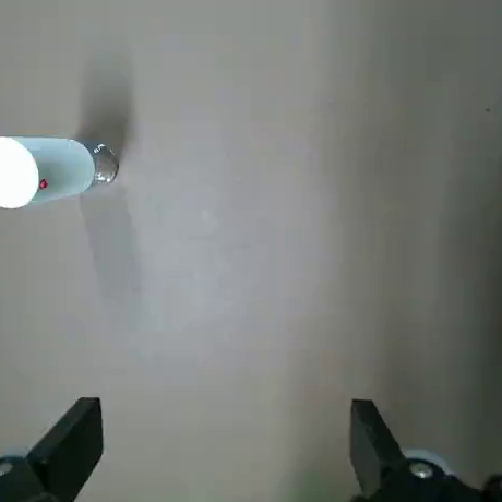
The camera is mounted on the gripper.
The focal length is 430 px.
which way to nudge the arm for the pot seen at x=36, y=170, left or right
Left.

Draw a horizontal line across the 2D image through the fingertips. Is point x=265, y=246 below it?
No.

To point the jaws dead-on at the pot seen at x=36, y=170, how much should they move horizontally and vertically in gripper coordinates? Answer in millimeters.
174 millimeters to the left; 106 millimeters up.

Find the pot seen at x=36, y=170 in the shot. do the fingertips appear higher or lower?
Lower.

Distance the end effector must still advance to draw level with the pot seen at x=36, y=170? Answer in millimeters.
205 millimeters.

